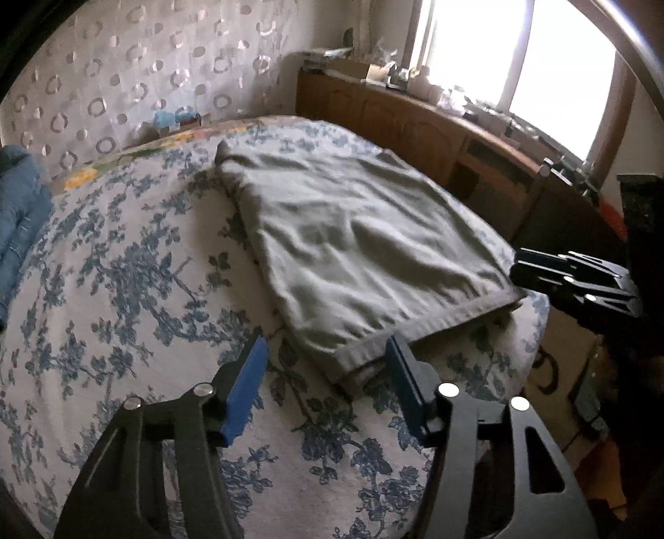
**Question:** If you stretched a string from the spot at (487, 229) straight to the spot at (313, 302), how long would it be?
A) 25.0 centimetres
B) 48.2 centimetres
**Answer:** A

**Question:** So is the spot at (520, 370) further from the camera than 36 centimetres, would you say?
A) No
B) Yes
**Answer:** A

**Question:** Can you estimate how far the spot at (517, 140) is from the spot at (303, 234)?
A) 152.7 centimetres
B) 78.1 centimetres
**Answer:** A

